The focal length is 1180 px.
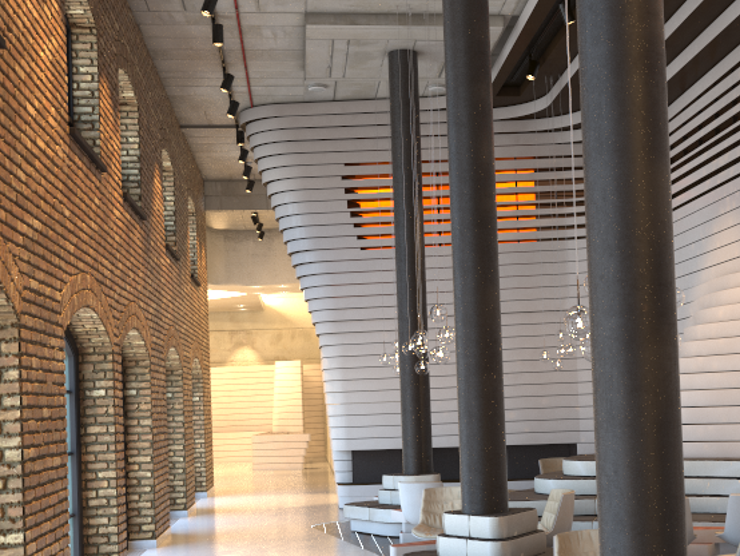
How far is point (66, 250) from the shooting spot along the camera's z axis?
9.37 m

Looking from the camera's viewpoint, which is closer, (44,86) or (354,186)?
(44,86)

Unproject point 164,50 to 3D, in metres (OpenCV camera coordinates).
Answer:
(-2.55, -2.84, 15.34)

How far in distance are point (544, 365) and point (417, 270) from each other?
3.60 m

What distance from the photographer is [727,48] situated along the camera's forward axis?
42.8 ft

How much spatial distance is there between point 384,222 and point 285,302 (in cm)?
2089

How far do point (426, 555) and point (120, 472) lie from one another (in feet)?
11.6

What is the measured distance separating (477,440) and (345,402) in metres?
8.95

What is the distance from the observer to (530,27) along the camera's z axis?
550 inches

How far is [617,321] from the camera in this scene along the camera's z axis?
15.9 feet

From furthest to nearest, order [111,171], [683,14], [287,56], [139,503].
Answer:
[287,56]
[139,503]
[683,14]
[111,171]

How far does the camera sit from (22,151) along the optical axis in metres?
7.96

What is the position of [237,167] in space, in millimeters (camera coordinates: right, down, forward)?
(-2478, -2057, 22757)

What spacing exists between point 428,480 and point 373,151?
574 centimetres

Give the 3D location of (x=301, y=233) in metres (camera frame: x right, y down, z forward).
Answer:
(-1.02, -0.66, 18.08)

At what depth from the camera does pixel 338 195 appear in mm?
17969

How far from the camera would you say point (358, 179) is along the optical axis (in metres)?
17.9

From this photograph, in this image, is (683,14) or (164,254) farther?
(164,254)

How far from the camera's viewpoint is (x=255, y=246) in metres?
30.7

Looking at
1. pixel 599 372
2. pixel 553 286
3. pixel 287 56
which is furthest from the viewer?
pixel 553 286

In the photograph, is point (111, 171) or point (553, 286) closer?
point (111, 171)

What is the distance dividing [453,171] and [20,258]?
340cm

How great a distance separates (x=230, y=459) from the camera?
35288 mm
